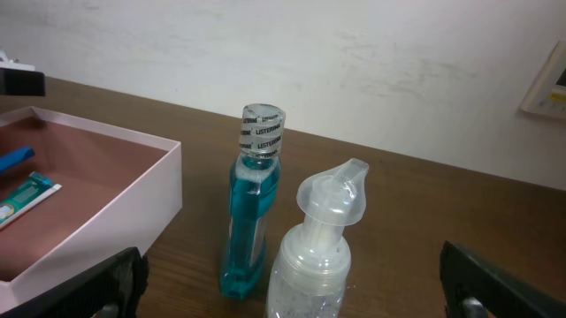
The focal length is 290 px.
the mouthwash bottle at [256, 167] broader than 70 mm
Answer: no
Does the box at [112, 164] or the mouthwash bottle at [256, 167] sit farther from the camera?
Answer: the box
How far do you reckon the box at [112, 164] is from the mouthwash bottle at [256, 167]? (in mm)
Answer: ~234 mm
